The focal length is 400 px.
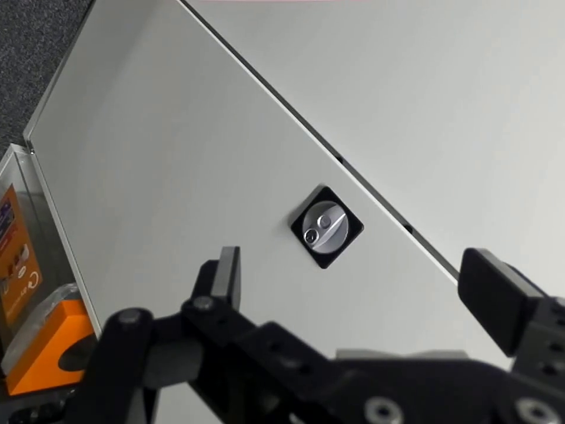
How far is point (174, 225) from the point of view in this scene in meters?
0.79

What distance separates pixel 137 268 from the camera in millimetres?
834

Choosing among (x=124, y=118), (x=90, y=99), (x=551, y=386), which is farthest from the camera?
(x=90, y=99)

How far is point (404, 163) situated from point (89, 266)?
759mm

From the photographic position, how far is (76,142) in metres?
1.06

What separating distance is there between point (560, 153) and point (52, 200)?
1136 mm

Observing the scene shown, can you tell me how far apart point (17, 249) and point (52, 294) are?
284 mm

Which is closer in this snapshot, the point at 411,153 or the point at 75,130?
the point at 411,153

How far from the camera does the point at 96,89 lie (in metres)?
1.04

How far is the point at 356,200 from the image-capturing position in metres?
0.57

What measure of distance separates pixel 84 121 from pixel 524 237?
1.03 m

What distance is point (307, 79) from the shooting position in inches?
25.86

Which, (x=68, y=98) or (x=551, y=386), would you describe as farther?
(x=68, y=98)

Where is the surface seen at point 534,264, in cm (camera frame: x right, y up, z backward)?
(27.5, -5.8, -45.1)

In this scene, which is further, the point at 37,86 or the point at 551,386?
the point at 37,86

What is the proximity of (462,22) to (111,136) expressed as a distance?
78.5 cm

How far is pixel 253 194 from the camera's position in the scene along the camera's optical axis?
26.79 inches

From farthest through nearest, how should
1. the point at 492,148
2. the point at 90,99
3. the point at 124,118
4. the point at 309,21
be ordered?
the point at 90,99 > the point at 124,118 > the point at 309,21 > the point at 492,148

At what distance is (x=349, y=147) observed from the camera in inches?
23.44

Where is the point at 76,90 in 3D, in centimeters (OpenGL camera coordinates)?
(-57.3, 33.7, -110.3)

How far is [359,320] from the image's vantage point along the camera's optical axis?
546 mm

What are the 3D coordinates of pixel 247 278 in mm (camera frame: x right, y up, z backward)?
(-58, -110, -663)

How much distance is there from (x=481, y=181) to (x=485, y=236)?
67 millimetres
